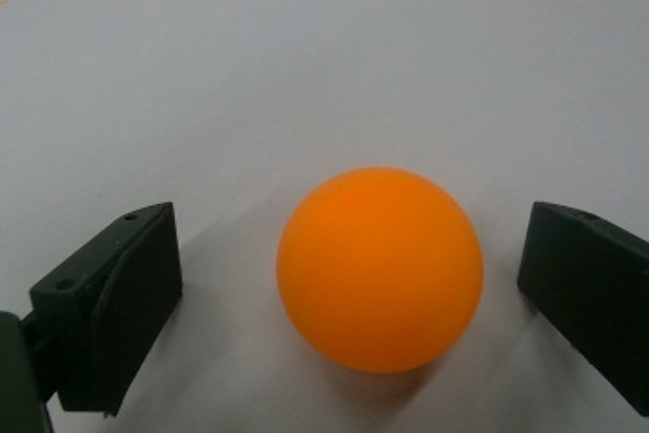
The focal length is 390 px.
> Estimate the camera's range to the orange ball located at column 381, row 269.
6.7 cm
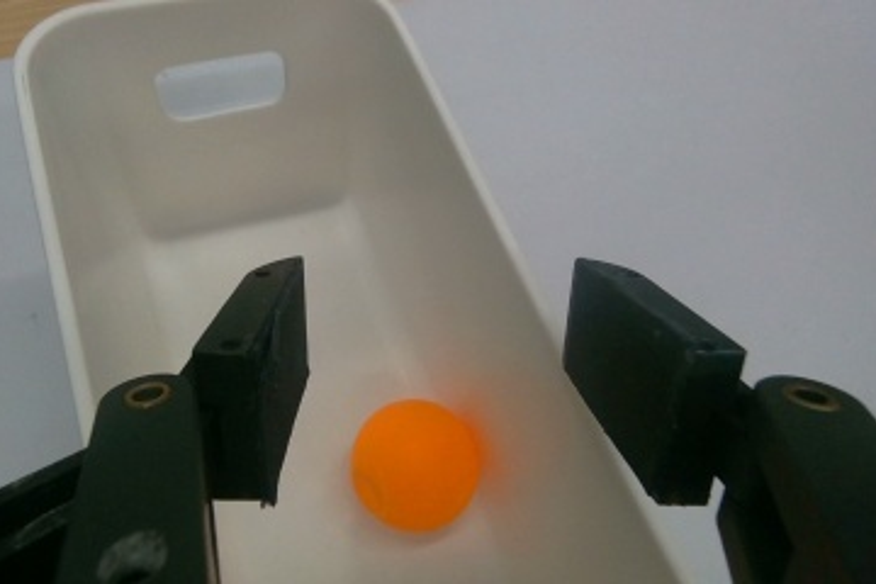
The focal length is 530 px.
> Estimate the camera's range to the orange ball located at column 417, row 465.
17.5 cm
